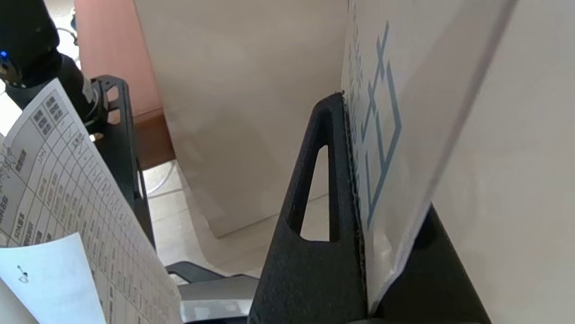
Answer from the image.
The distance separating the spot at x=195, y=88 and the printed paper sheet located at x=63, y=215 is roughly 503 millimetres.
From the viewpoint of this photo, the spot at x=195, y=88 is 782 millimetres away.
From the lens, the printed paper sheet located at x=63, y=215 is about 308 millimetres away.
Of the spot at x=183, y=16 and the spot at x=549, y=188, the more remote from the camera is the spot at x=183, y=16.
In this photo, of the spot at x=22, y=25 and the spot at x=235, y=164, the more distant one is the spot at x=235, y=164.
Out of the spot at x=536, y=191 and the spot at x=5, y=16, the one further from the camera is the spot at x=536, y=191.
The estimated distance from the spot at x=183, y=16 to the spot at x=5, y=16 is 293 millimetres.
